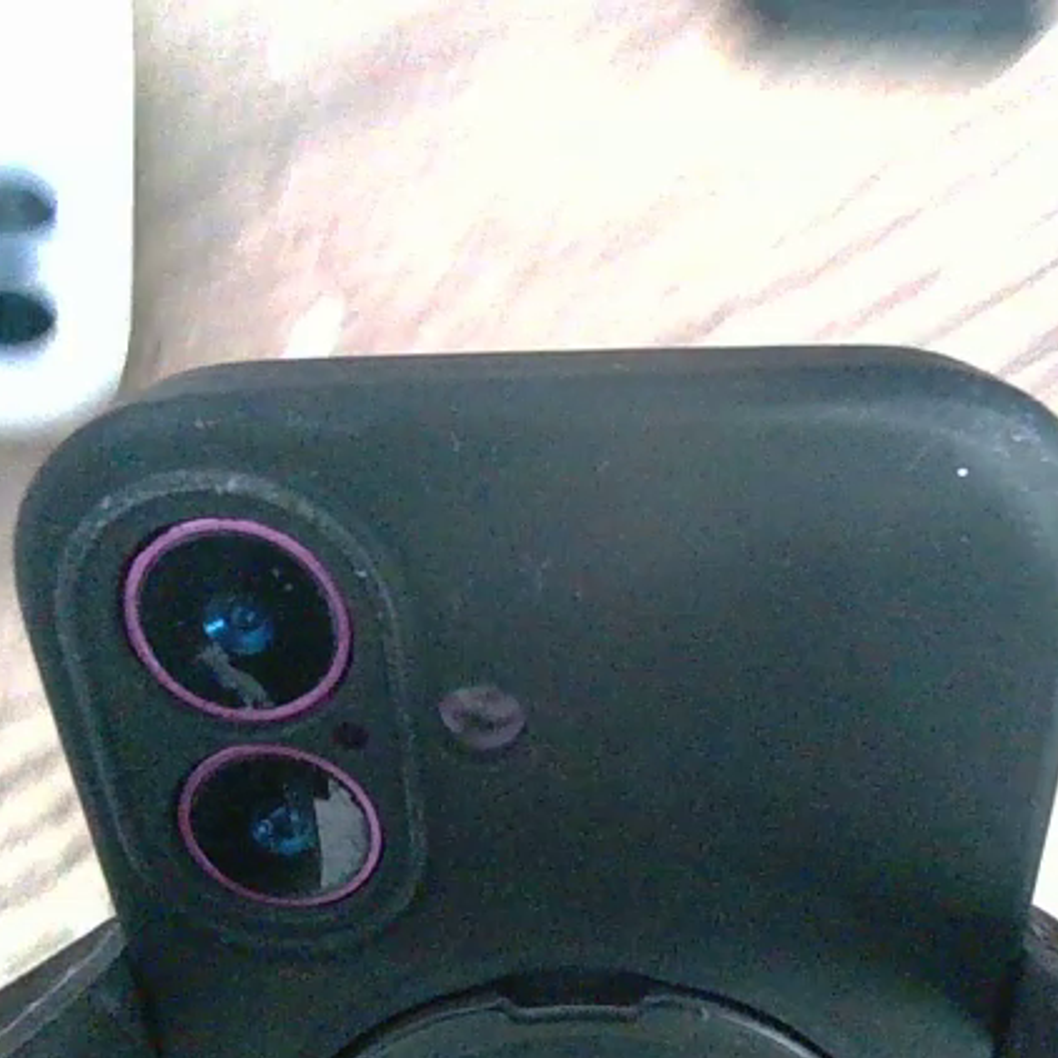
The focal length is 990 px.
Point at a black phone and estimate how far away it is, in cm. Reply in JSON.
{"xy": [562, 728], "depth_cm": 7.1}
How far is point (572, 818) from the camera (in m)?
0.074
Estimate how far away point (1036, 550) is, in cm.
6.6
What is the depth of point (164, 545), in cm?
6.5
